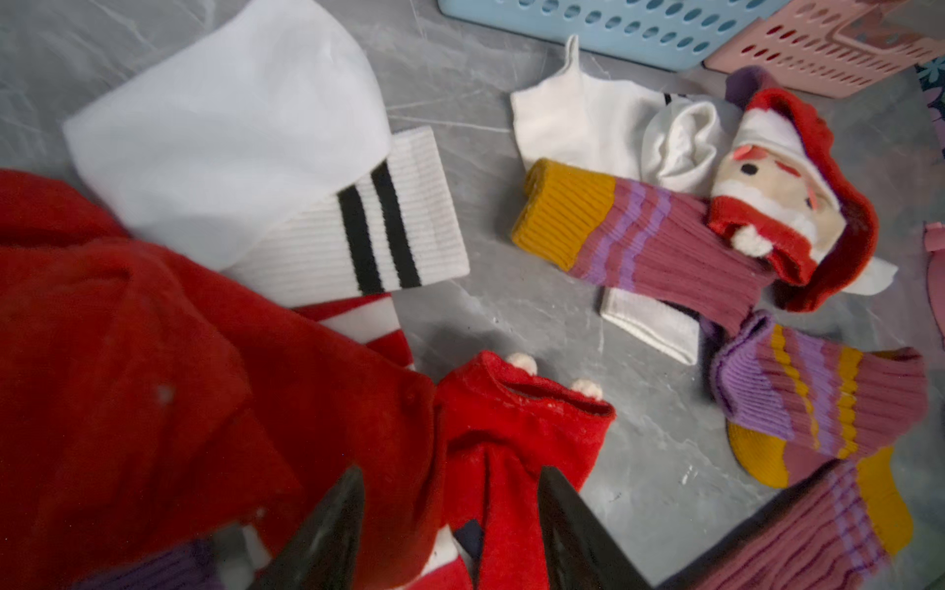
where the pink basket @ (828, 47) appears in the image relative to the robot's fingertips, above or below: Above.
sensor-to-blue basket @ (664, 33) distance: 21 centimeters.
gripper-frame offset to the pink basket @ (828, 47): Right: 29 centimeters, then up: 13 centimeters, then forward: 25 centimeters.
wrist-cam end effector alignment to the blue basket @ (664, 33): Right: 13 centimeters, then up: 13 centimeters.
